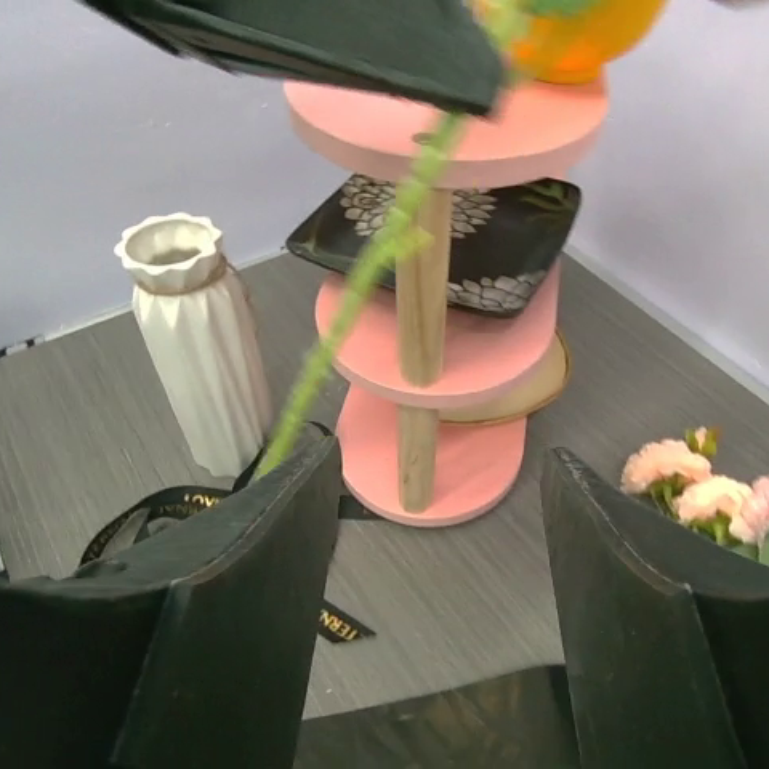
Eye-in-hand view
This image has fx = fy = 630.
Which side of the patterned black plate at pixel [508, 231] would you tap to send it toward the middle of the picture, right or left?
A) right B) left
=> A)
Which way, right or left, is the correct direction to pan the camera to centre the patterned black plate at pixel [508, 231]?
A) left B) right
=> B)
